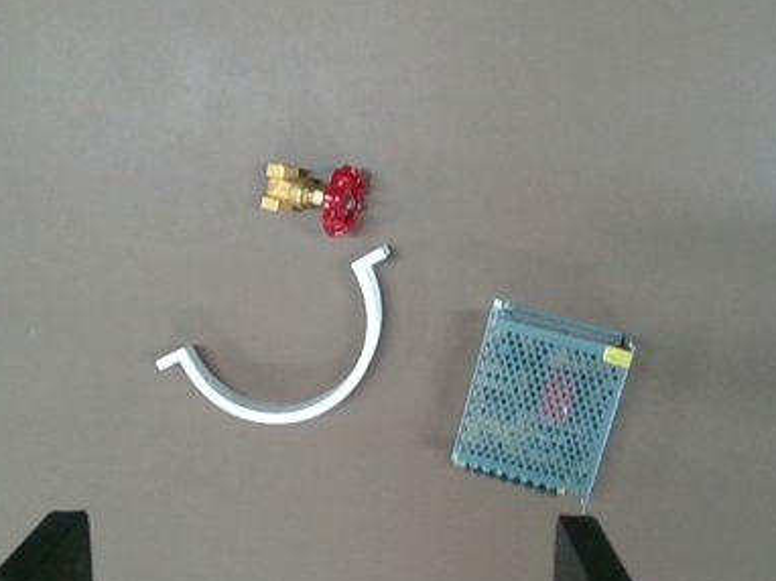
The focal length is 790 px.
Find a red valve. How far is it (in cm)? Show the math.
Location: (346, 191)
Edge pixels: (340, 237), (348, 164)
Span in the image = √((348 - 340)² + (237 - 164)²) = 73 px
Real span ≈ 5.2 cm
Depth = focal length × real span / span in the image = 790 × 5.2 / 73 = 56.3 cm
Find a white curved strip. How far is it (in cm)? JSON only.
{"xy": [259, 413], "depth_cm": 60.4}
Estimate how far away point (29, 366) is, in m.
0.644
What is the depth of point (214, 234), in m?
0.609
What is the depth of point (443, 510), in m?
0.615
